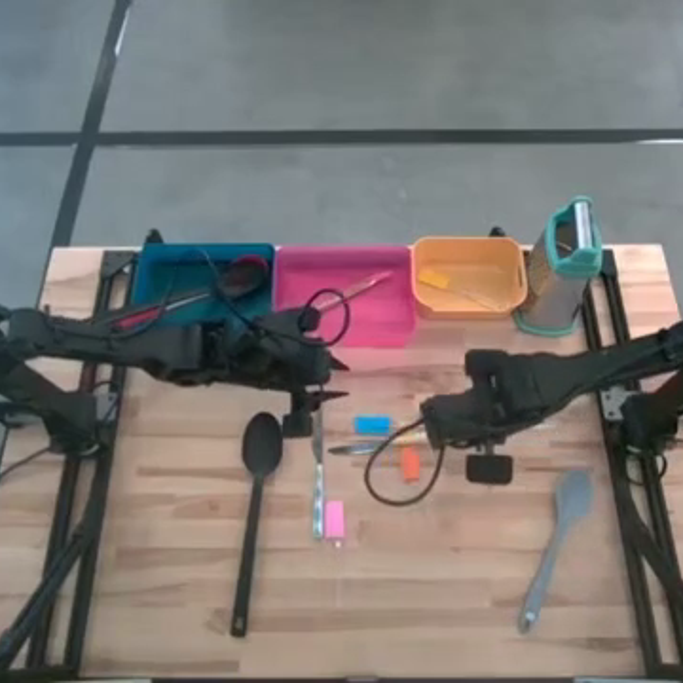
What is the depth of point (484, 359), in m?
0.853
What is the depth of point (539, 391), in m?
0.661
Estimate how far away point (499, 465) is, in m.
0.823
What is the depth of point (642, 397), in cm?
89.4
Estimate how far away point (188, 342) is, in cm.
74.5
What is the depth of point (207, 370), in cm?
73.8
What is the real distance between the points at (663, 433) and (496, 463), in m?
0.268
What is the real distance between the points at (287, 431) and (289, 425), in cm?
0.9
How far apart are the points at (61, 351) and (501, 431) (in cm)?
51.0
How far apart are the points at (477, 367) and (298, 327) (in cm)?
25.7
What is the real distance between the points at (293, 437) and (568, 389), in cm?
36.4
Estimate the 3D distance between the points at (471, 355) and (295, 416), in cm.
26.2
